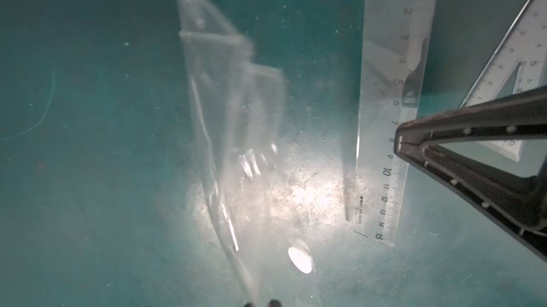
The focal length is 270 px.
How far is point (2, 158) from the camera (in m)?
0.153
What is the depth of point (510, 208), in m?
0.104
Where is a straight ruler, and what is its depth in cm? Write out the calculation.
Pixel: (402, 22)
Edge pixels: (360, 85), (420, 93)
Apparent span = √((420 − 360)² + (93 − 85)²) = 61 px
Actual span ≈ 3.5 cm
Depth = focal length × actual span / apparent span = 270 × 3.5 / 61 = 15.5 cm
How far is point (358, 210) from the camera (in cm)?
19.6
